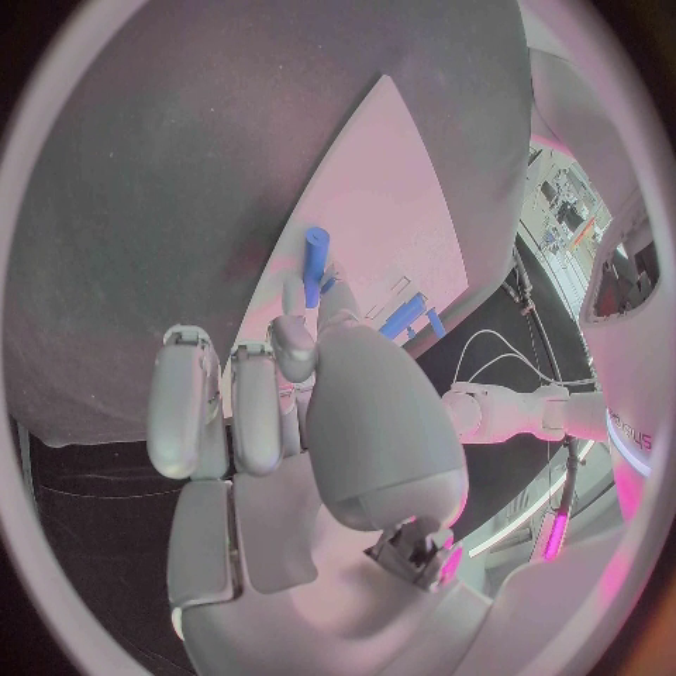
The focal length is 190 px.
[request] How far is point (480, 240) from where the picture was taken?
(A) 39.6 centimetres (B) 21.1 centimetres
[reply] (B) 21.1 centimetres
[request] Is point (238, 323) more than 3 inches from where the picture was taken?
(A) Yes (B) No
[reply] (A) Yes
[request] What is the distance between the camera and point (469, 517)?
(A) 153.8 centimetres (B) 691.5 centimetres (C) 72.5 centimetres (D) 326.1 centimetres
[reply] (C) 72.5 centimetres
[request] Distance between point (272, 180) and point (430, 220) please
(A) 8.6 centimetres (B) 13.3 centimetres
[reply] (B) 13.3 centimetres
